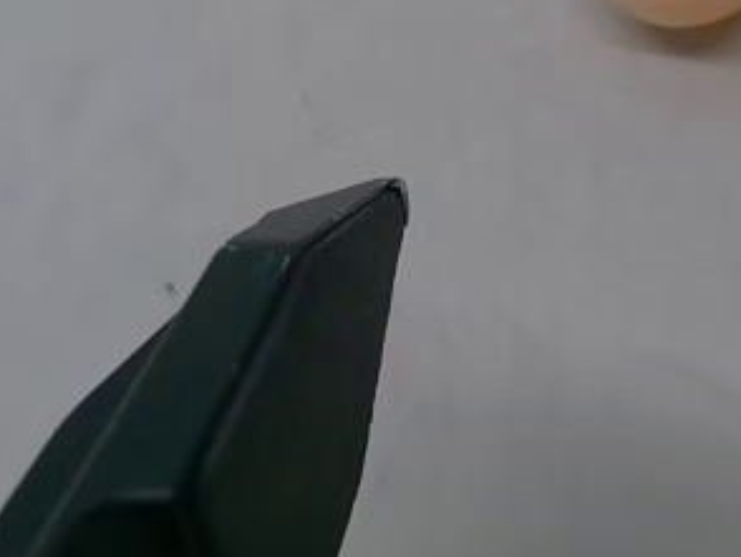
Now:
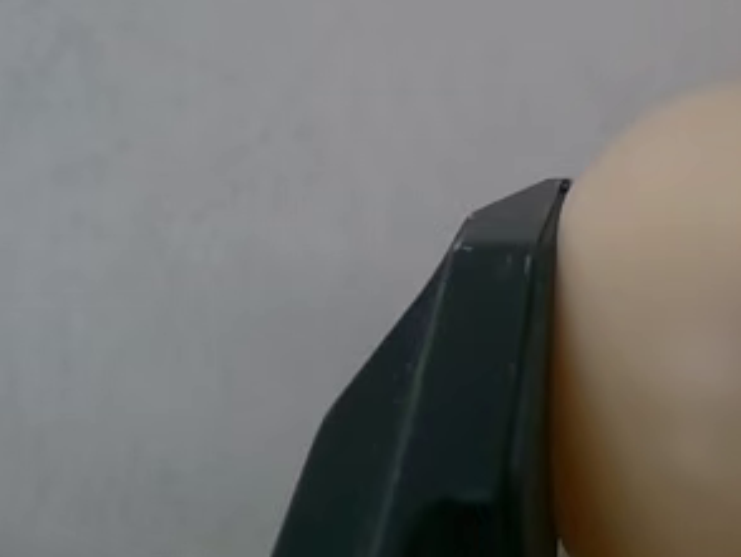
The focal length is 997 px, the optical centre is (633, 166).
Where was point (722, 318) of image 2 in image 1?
out of view
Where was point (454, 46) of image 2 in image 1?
out of view
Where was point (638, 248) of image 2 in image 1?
out of view
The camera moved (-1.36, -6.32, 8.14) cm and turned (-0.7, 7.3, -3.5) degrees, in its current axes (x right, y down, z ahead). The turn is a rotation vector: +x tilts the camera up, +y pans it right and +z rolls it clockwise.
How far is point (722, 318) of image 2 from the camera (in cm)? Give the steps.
Match in image 1: out of view, so can't triangulate
Depth by eye ≈ 7.0 cm
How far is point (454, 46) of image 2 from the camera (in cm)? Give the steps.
Match in image 1: out of view, so can't triangulate
Depth by eye ≈ 12.7 cm
